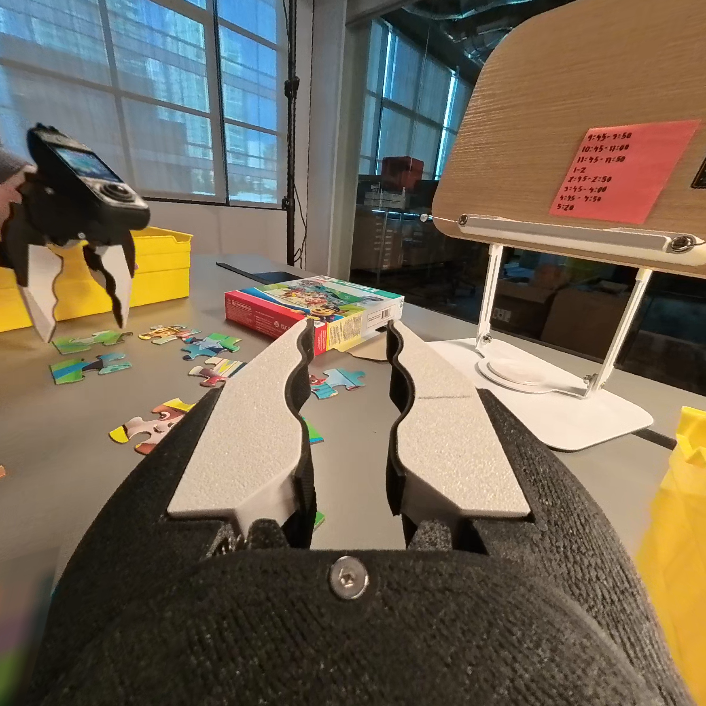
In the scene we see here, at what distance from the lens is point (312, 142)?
3.426 metres

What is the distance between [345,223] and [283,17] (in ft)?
6.066

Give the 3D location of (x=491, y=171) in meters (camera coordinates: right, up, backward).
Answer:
(0.157, 0.207, -0.369)

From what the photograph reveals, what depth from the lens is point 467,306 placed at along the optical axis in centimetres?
345.3

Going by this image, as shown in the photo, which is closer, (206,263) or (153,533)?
(153,533)

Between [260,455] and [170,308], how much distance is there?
50.6cm

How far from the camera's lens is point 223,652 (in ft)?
0.141

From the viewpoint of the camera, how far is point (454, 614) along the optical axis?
0.152 ft

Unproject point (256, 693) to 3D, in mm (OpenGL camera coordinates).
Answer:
(-12, -41, -40)

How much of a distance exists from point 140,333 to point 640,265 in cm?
51.8

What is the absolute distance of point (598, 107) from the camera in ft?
0.972

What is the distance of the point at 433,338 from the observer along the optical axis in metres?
0.487

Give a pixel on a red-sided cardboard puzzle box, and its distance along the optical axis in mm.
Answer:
(299,308), 433 mm

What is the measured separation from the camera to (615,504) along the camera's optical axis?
22.5 cm

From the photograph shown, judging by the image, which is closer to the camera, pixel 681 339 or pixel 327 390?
pixel 327 390

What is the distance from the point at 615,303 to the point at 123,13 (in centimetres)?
397.8

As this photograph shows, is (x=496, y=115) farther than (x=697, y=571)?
Yes

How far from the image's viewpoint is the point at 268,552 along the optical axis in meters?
0.053
